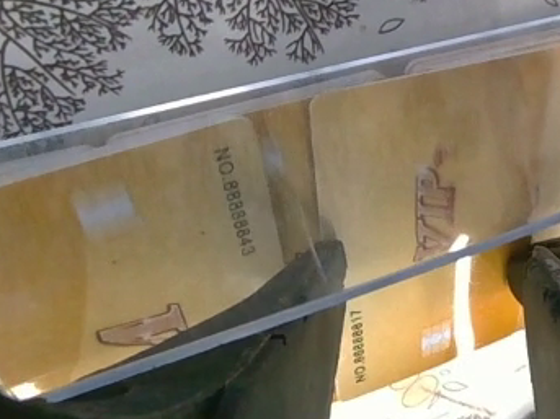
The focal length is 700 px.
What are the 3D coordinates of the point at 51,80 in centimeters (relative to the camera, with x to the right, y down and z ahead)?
(-3.7, -2.2, 12.7)

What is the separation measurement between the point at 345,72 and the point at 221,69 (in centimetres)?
2.5

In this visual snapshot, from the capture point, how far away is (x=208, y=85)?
0.445ft

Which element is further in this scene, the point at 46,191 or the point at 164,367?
the point at 46,191

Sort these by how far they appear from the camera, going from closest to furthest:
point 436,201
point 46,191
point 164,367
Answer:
point 164,367 < point 46,191 < point 436,201

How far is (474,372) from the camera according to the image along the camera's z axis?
21.5 cm

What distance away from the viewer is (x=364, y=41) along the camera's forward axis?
0.140 m

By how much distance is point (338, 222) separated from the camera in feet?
0.481

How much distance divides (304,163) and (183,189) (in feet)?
0.076

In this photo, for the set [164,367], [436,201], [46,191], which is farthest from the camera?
[436,201]

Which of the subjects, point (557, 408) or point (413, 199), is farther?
point (413, 199)

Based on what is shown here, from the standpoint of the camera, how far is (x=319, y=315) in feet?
0.414

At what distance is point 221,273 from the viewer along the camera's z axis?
0.467ft

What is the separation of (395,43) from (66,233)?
7.2 cm

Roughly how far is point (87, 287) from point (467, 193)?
79mm

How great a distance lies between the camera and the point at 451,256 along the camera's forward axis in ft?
0.501

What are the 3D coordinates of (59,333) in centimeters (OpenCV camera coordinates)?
(-3.8, 2.2, 13.9)

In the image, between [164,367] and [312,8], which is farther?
[312,8]

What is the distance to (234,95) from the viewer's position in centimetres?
13.8

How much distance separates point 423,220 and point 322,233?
2.3 centimetres

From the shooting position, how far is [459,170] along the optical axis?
15.1cm

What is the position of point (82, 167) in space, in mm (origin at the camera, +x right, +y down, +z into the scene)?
(-33, -8, 131)

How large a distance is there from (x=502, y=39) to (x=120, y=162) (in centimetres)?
8.4
